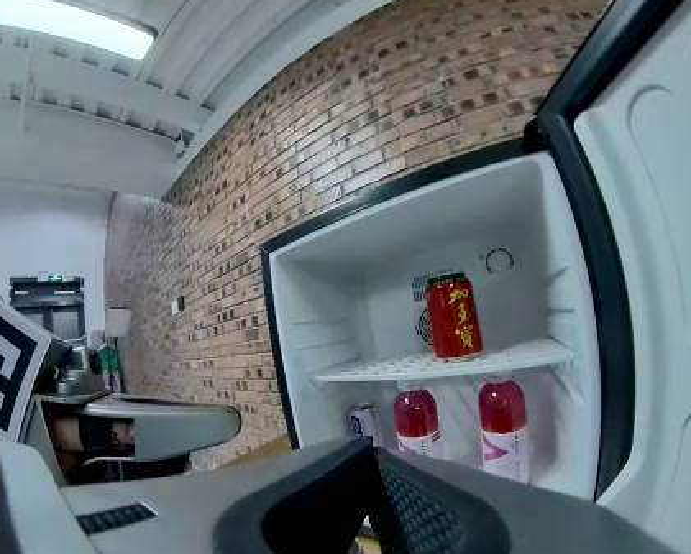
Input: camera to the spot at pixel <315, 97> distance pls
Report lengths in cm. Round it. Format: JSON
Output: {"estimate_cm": 96}
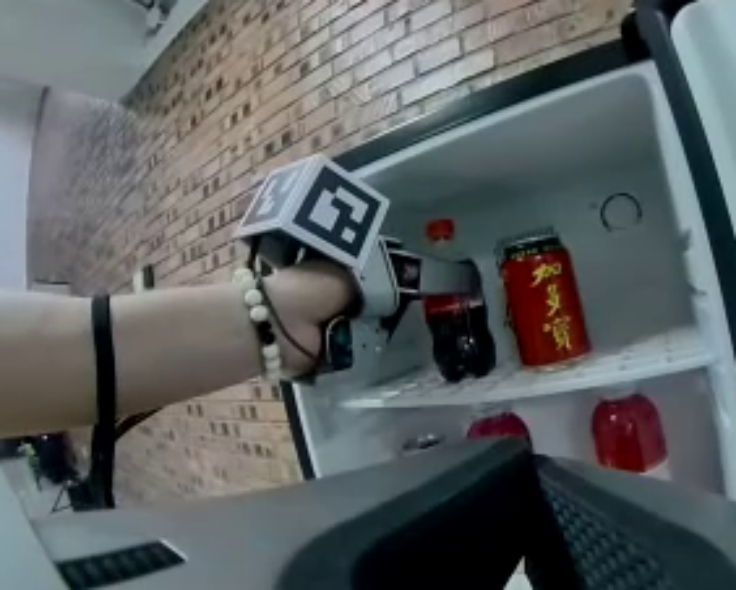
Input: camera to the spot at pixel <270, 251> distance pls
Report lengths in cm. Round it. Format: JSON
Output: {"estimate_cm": 32}
